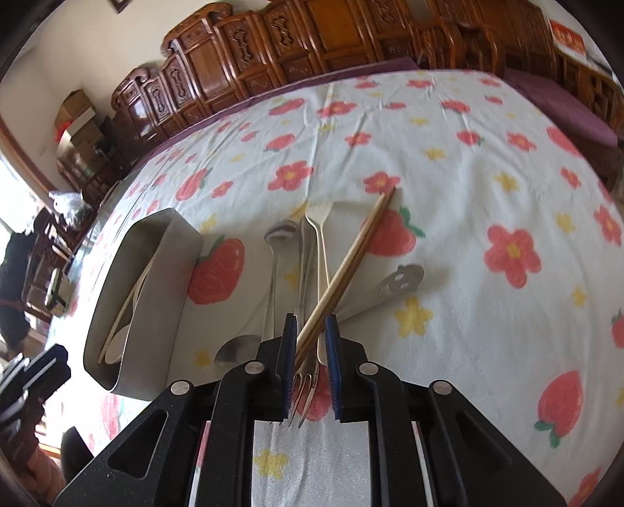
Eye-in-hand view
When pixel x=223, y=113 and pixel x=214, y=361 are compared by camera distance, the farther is pixel x=223, y=113.
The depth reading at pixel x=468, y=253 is 15 cm.
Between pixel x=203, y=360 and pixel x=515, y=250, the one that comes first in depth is pixel x=515, y=250.
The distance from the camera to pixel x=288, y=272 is 20 cm.
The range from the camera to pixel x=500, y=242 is 14 cm.
